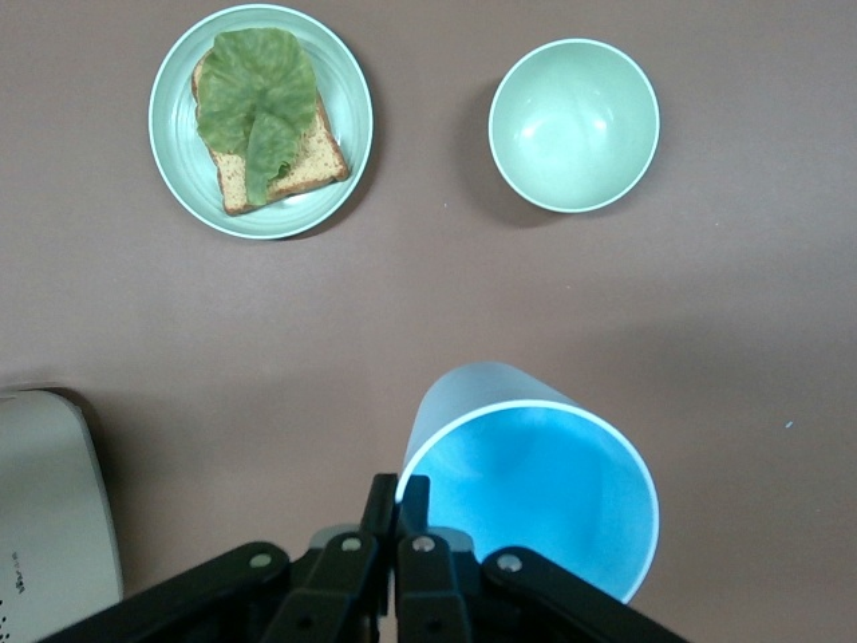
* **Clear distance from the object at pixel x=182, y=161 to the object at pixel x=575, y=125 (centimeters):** 9.9
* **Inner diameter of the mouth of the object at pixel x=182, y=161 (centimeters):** 19.2
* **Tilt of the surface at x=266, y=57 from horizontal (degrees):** 3
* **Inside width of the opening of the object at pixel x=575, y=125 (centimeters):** 12.6
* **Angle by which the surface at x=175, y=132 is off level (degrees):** 20
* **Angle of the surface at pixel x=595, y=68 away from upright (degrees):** 28
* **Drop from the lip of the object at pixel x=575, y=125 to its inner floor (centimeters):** 4.5
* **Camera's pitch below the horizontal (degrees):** 84
